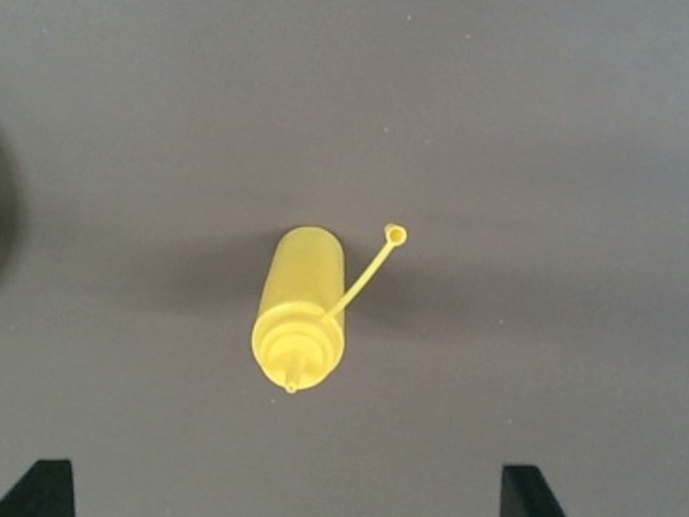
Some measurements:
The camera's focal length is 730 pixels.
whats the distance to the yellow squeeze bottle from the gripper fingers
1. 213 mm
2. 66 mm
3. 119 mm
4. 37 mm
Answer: 1
